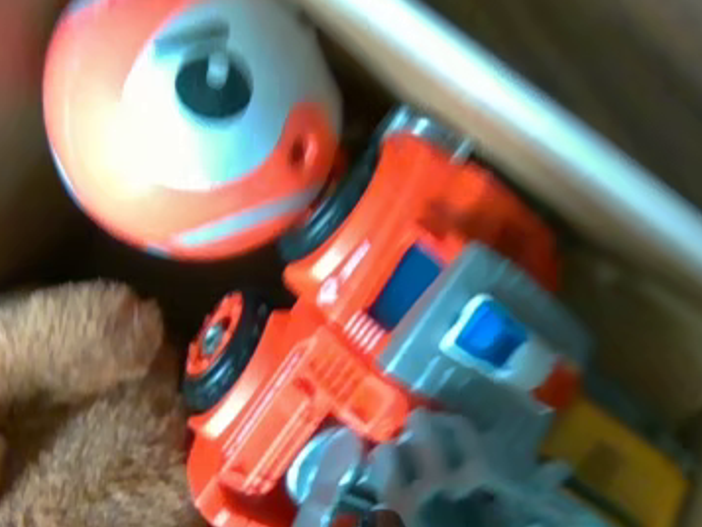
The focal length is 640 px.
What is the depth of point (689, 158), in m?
0.178
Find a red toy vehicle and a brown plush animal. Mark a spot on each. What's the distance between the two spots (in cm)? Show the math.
Red toy vehicle: pixel (286, 378), depth: about 13.1 cm
Brown plush animal: pixel (24, 516), depth: about 13.0 cm
Difference across the image: about 6.1 cm
Depth difference = 13.1 - 13.0 = 0.1 cm
Distance = sqrt(difference across the image^2 + depth difference^2) = sqrt(6.1^2 + 0.1^2) = 6.1 cm
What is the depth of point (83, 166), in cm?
11.3
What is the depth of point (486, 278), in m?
0.117
